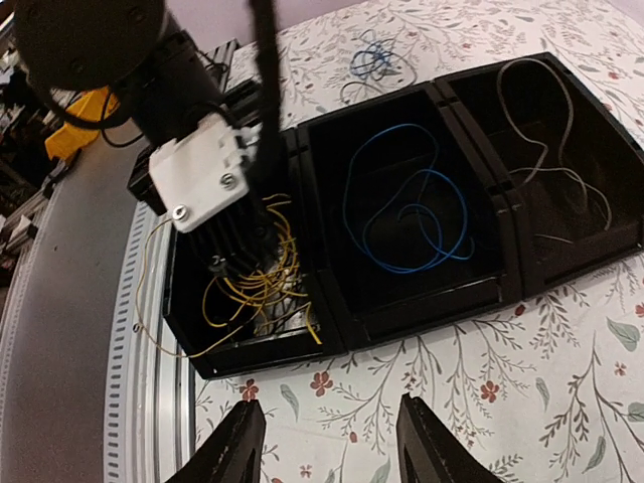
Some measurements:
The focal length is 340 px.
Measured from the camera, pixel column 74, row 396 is 314 mm away.
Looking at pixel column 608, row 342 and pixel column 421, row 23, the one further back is pixel column 421, row 23.
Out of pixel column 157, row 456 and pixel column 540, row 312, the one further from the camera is pixel column 157, row 456.
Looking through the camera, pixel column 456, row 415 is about 200 mm away.
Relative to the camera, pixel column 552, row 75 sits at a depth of 224 mm.
